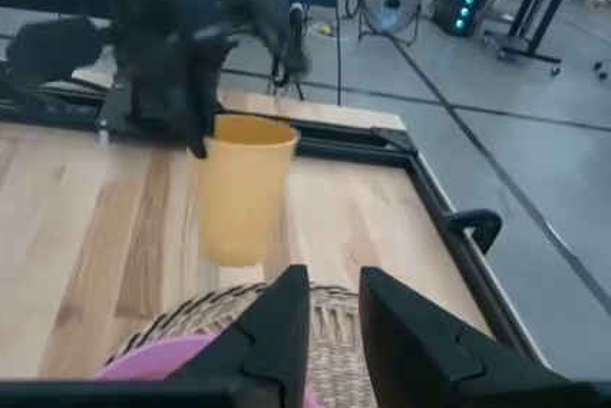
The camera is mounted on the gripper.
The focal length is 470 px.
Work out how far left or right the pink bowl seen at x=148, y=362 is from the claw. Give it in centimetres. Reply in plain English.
My estimate is 9.6 cm left.

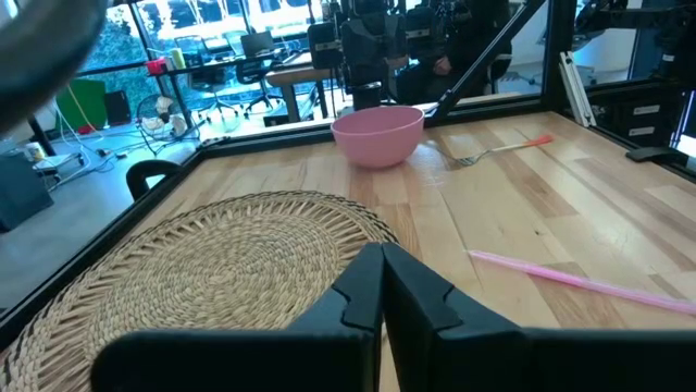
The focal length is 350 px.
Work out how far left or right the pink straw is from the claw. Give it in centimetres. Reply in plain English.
My estimate is 23.7 cm right.

